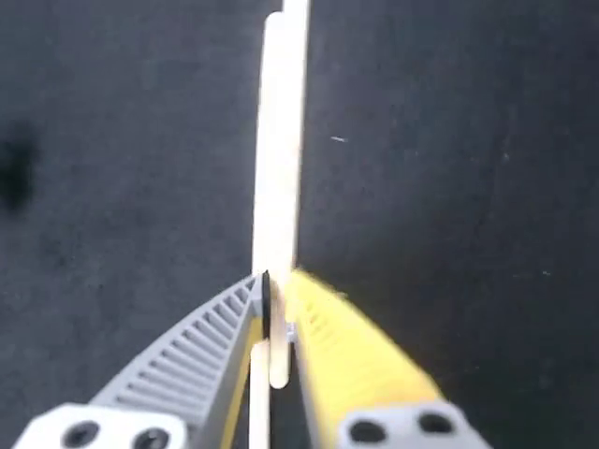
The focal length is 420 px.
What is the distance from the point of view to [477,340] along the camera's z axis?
13.0 centimetres

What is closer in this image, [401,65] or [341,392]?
[341,392]

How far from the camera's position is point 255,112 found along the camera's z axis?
128 millimetres

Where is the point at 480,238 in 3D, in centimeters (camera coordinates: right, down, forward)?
(5.7, 0.6, 12.8)

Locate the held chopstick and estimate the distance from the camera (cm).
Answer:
(282,139), 12.9 cm

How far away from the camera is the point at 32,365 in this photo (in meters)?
0.136

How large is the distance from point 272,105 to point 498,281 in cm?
8.6

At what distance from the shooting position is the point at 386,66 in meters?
0.125

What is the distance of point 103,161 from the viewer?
5.11 inches

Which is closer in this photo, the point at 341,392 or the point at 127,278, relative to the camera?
the point at 341,392

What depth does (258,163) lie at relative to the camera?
130 mm

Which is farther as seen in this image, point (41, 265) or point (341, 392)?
point (41, 265)

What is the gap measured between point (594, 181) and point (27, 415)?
18.9 centimetres

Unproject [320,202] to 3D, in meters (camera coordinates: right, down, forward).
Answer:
(0.010, -0.005, 0.130)

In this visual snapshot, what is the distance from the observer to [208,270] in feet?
0.434

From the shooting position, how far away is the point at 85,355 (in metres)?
0.135

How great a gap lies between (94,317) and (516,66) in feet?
0.482

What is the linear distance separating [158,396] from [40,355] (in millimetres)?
75
